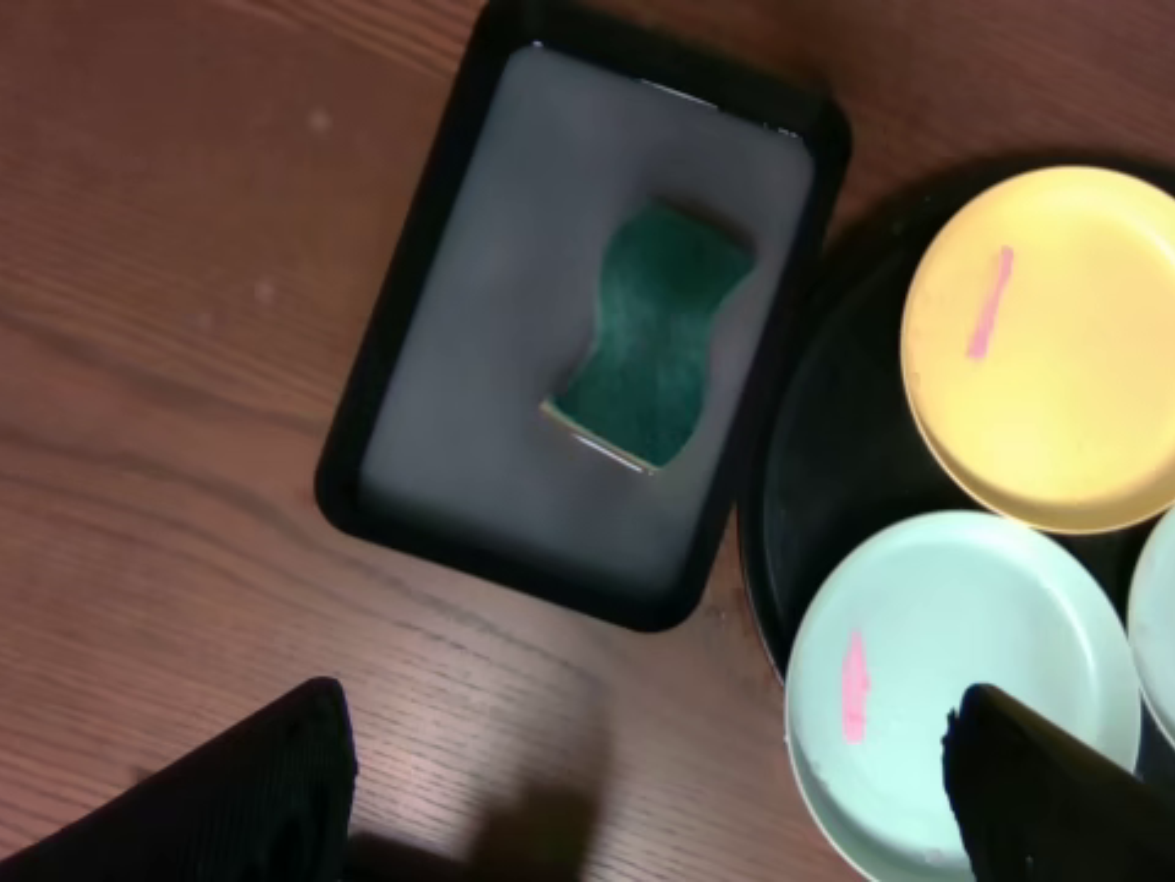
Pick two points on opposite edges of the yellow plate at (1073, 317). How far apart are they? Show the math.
Real size ≈ 18.6 cm
Edges: (1075, 167), (1075, 530)
Apparent size = 530 - 167 = 363 px
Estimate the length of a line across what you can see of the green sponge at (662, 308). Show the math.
Real size ≈ 11.8 cm
Edges: (606, 448), (698, 221)
Apparent size = √((698 - 606)² + (448 - 221)²) = 245 px
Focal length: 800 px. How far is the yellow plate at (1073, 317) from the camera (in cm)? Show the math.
Distance = focal length × real size / apparent size = 800 × 18.6 / 363 = 41.0 cm
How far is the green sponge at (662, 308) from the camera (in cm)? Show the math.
Distance = focal length × real size / apparent size = 800 × 11.8 / 245 = 38.5 cm
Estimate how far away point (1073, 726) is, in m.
0.405
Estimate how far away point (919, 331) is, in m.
0.406
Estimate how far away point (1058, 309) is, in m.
0.417
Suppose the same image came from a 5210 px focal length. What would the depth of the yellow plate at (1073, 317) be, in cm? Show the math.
Distance = focal length × real size / apparent size = 5210 × 18.6 / 363 = 267.0 cm
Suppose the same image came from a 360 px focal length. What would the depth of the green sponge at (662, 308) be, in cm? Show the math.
Distance = focal length × real size / apparent size = 360 × 11.8 / 245 = 17.3 cm
